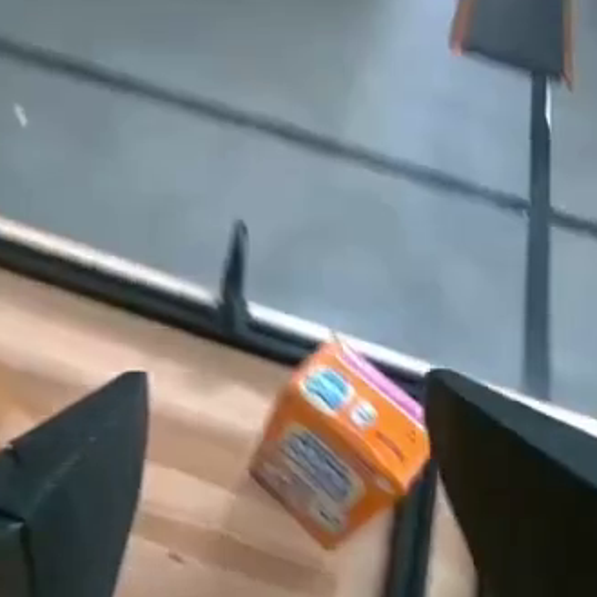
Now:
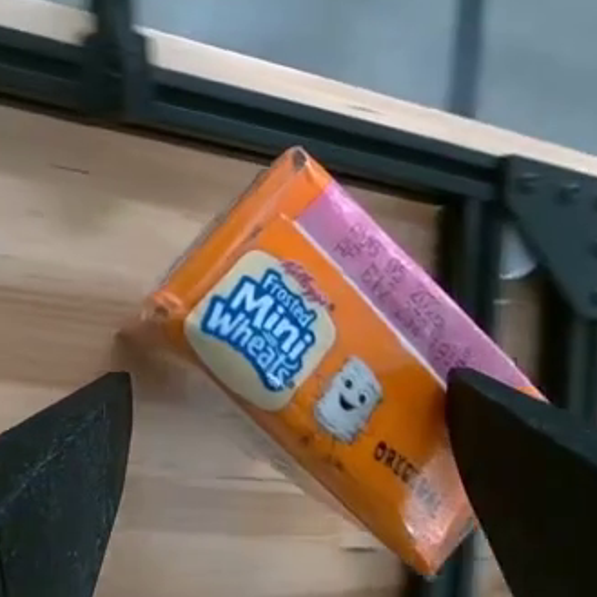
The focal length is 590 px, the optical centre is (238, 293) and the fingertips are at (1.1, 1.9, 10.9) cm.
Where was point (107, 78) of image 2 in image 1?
[227, 319]
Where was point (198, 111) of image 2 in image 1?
[270, 337]
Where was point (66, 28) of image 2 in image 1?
[210, 300]
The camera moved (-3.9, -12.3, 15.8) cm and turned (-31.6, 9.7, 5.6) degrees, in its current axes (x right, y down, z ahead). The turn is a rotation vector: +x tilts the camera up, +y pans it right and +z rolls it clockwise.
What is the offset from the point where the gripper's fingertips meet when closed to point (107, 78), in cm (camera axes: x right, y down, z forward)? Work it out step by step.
In image 1: (227, 319)
Lens distortion: small
Corrected for the turn = (227, 319) rotated by (31.6, -9.7, -5.6) degrees = (99, -32)
Parallax in y = -32 - 78 = -110 px
Pixels from centre = -32 - 293 = -325 px
Depth = (focal length × move down - pixels from centre × move ahead) / parallax = (590 × (-12.3) - (-325) × 15.8) / (-110) = (-7257 - (-5135)) / (-110) = -2122 / (-110) = 19.3 cm
Right of the camera = (x - centre x) × depth / focal length = (107 - 238) × 19.3 / 590 = -4.3 cm
Down from the camera = (y - centre y) × depth / focal length = (78 - 293) × 19.3 / 590 = -7.0 cm
Offset = (right, down, depth) - fingertips = (-4.3, -7.0, 19.3) - (1.1, 1.9, 10.9) = (-5.4, -8.9, 8.4) cm
Would the fingertips close on that exact spot? no
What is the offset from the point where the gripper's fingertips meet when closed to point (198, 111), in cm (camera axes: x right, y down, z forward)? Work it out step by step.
In image 1: (270, 337)
Lens distortion: small
Corrected for the turn = (270, 337) rotated by (31.6, -9.7, -5.6) degrees = (152, -12)
Parallax in y = -12 - 111 = -123 px
Pixels from centre = -12 - 293 = -305 px
Depth = (focal length × move down - pixels from centre × move ahead) / parallax = (590 × (-12.3) - (-305) × 15.8) / (-123) = (-7257 - (-4819)) / (-123) = -2438 / (-123) = 19.8 cm
Right of the camera = (x - centre x) × depth / focal length = (198 - 238) × 19.8 / 590 = -1.3 cm
Down from the camera = (y - centre y) × depth / focal length = (111 - 293) × 19.8 / 590 = -6.1 cm
Offset = (right, down, depth) - fingertips = (-1.3, -6.1, 19.8) - (1.1, 1.9, 10.9) = (-2.4, -8.0, 8.9) cm
Would the fingertips close on that exact spot? no
